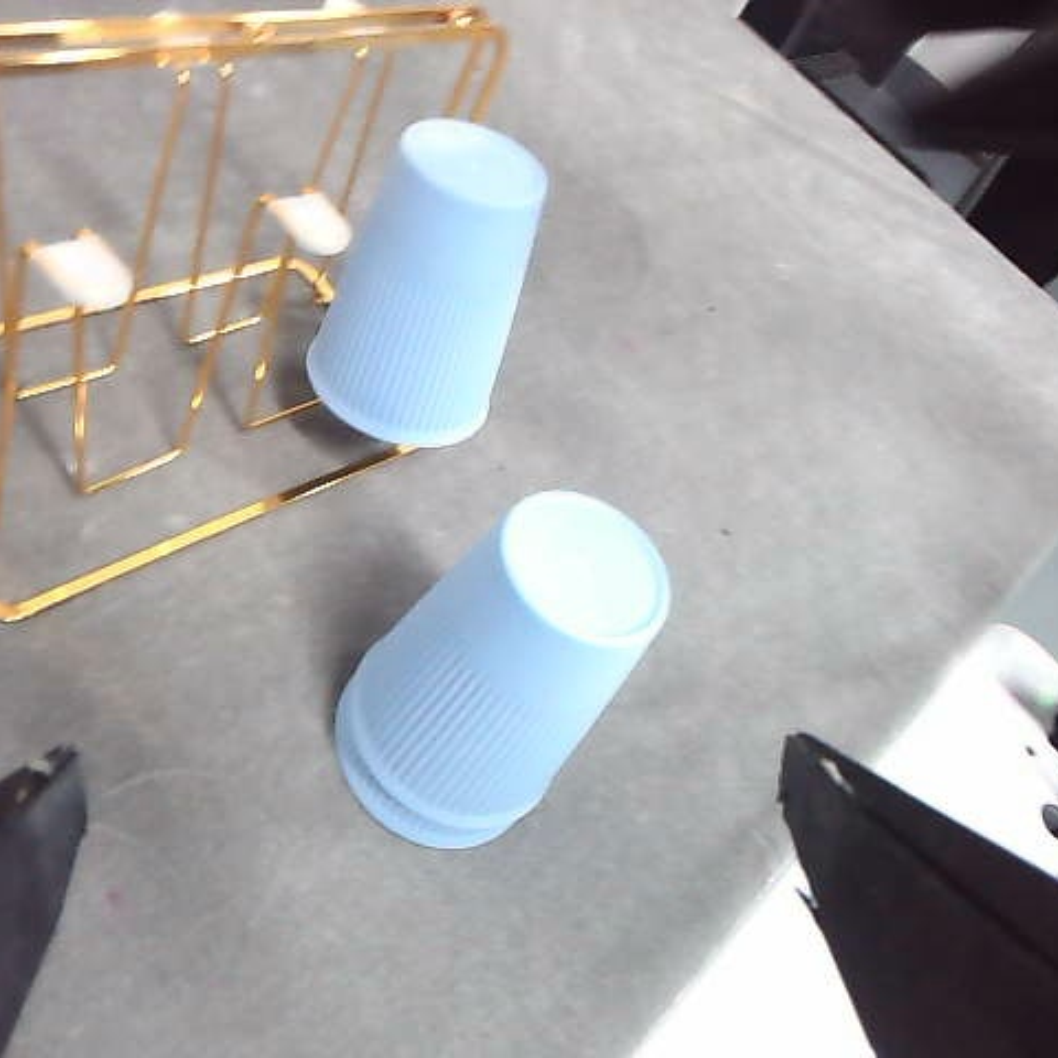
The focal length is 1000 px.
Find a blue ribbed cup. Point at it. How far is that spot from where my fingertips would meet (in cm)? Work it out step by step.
Where the fingertips would meet: pixel (443, 770), depth ~ 12.3 cm
Blue ribbed cup: pixel (411, 340), depth ~ 38.4 cm
Forward = object depth - fingertip depth = 38.4 - 12.3 = 26.1 cm
Right of the fingertips ~ -1.0 cm
Down from the fingertips ~ -10.3 cm
Straight-line distance = sqrt(forward**2 + right**2 + down**2) = sqrt(26.1**2 + (-1.0)**2 + (-10.3)**2) = 28.1 cm
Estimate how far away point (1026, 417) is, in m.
0.714
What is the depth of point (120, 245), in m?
0.484
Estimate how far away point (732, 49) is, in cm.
90.1
